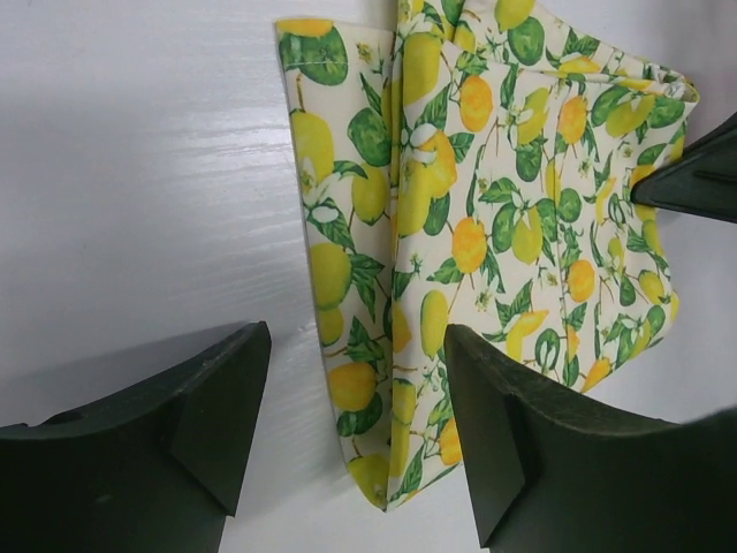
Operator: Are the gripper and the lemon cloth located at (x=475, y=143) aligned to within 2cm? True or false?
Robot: false
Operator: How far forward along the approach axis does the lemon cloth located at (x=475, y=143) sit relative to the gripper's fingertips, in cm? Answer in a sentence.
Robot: The approach depth from the fingertips to the lemon cloth located at (x=475, y=143) is about 6.9cm.
